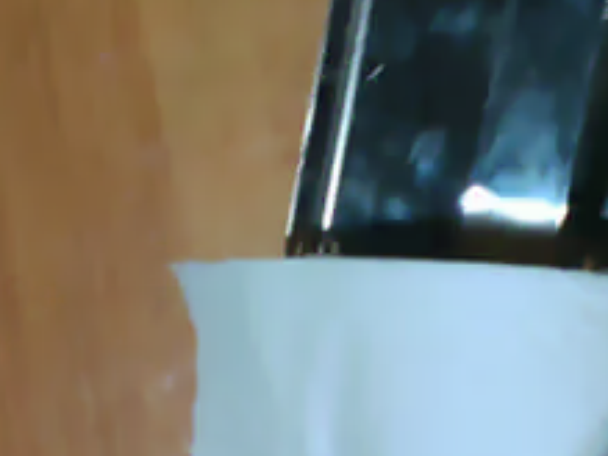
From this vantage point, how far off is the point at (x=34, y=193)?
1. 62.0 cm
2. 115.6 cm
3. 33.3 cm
3. 33.3 cm
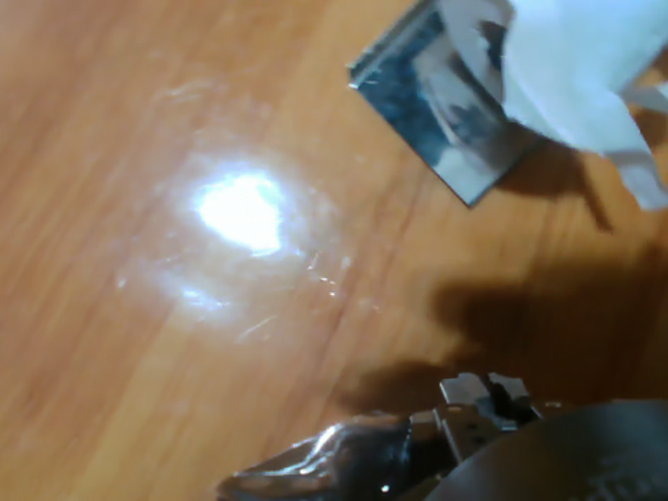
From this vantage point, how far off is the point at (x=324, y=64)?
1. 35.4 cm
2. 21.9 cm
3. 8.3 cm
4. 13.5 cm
1. 35.4 cm
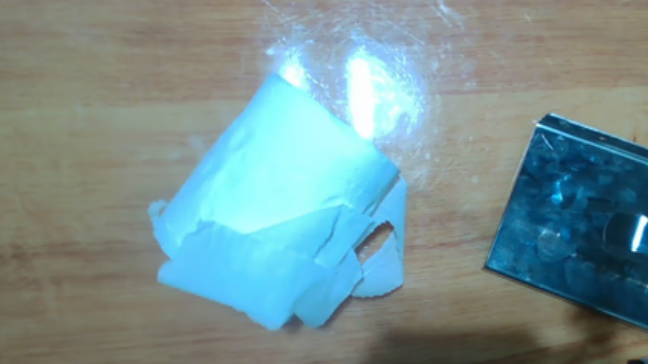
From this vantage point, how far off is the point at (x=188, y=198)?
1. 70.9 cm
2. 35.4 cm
2. 35.4 cm
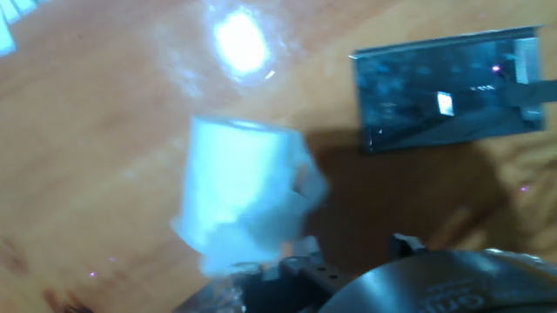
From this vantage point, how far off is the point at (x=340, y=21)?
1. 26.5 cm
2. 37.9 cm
2. 37.9 cm
